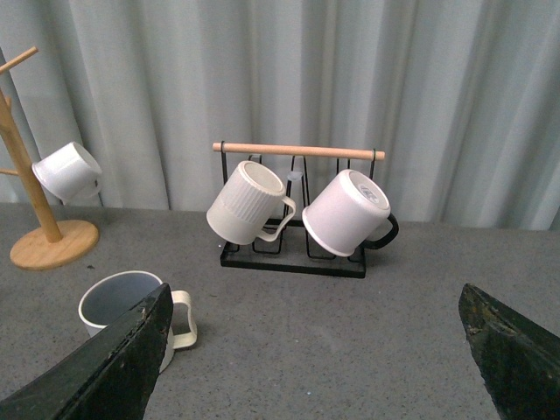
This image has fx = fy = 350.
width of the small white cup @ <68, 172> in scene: 8 cm
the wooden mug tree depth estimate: 59 cm
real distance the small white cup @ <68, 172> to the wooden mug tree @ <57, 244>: 15 cm
